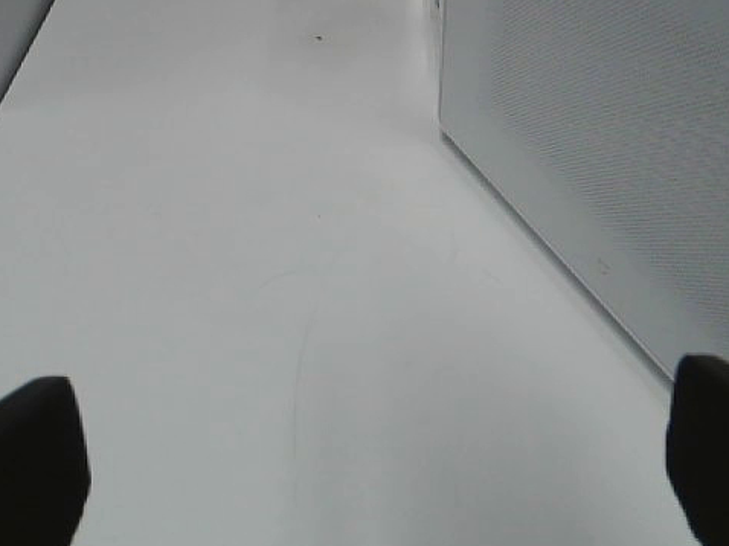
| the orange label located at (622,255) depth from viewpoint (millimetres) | orange label not visible |
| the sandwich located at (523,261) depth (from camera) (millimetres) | no sandwich in this image |
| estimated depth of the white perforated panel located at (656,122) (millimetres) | 344 |
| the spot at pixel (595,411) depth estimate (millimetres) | 404 |
